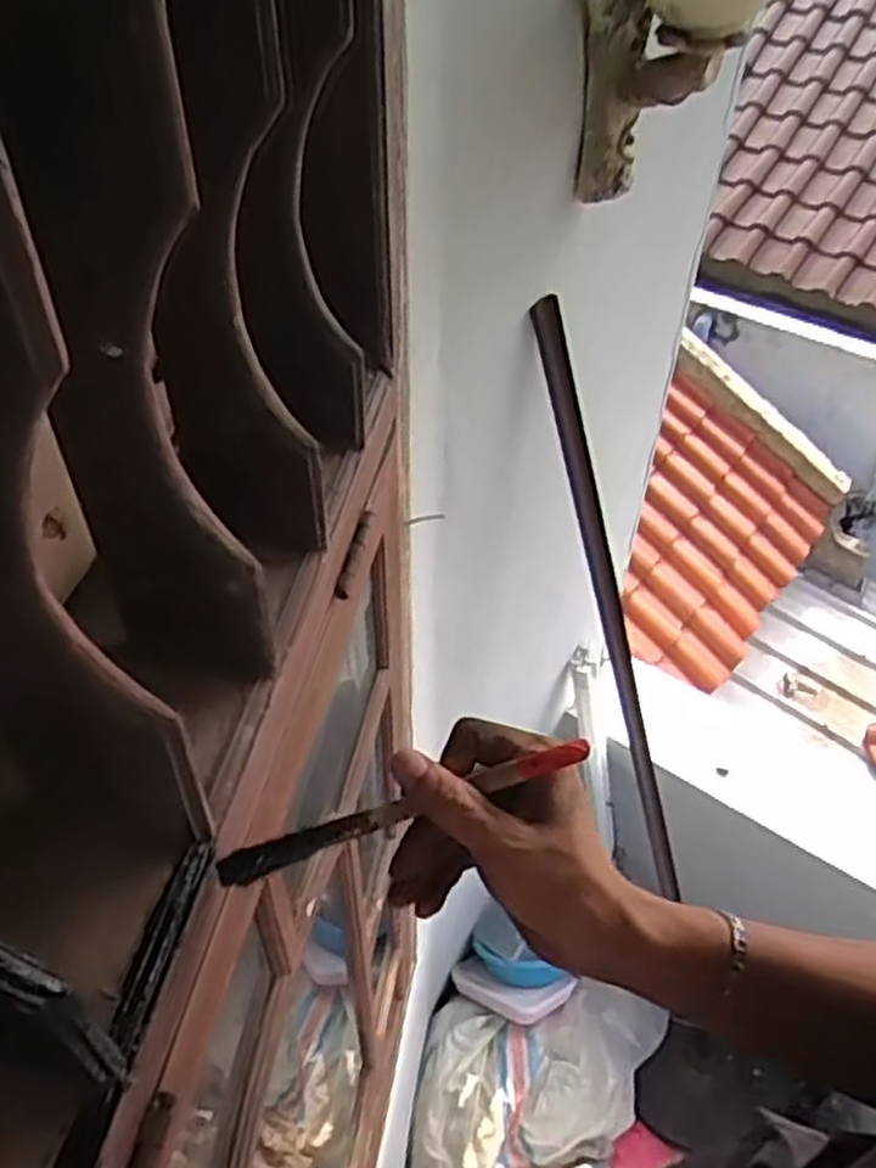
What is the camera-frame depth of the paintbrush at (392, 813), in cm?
39.5
